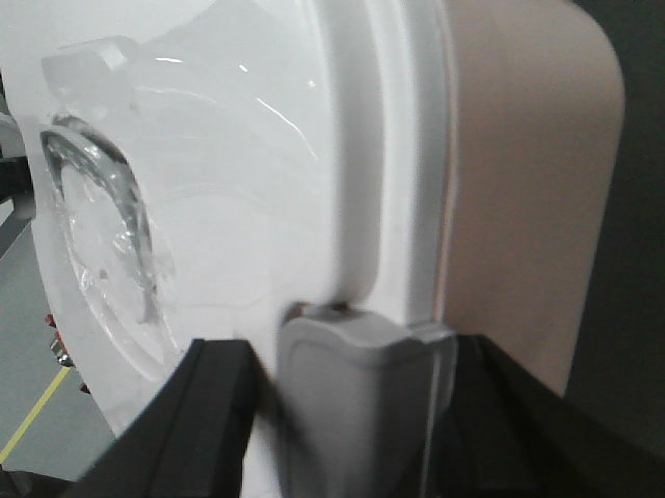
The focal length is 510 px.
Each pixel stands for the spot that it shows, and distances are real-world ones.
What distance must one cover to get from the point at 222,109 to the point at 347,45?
37mm

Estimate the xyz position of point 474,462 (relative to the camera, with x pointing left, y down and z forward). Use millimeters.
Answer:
(-20, 33, 73)

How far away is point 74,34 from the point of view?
0.540 ft

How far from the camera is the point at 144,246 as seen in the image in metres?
0.16

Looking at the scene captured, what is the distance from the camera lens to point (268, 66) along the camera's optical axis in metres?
0.09

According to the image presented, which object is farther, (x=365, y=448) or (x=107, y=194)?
(x=107, y=194)

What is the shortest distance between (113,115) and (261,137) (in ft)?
0.24

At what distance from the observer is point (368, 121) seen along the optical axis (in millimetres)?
83

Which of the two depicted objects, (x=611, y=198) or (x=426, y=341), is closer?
(x=426, y=341)

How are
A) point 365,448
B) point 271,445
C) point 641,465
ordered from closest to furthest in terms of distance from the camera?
point 641,465 → point 365,448 → point 271,445

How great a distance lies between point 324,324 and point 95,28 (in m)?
0.12

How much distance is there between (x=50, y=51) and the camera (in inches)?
7.51

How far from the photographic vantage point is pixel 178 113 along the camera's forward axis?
4.71 inches

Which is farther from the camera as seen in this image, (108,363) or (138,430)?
(108,363)

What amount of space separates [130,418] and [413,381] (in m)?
0.21

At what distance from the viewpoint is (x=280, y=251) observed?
0.10 meters

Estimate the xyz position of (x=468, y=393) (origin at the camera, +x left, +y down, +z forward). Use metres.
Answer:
(-0.023, 0.027, 0.086)

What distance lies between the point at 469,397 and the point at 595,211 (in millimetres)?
57

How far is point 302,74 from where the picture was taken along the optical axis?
3.39 inches

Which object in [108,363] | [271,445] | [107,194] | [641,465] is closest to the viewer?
[641,465]

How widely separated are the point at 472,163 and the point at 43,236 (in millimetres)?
297

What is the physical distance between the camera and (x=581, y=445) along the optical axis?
72 millimetres

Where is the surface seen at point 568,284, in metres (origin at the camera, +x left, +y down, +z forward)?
(-0.055, 0.013, 0.120)
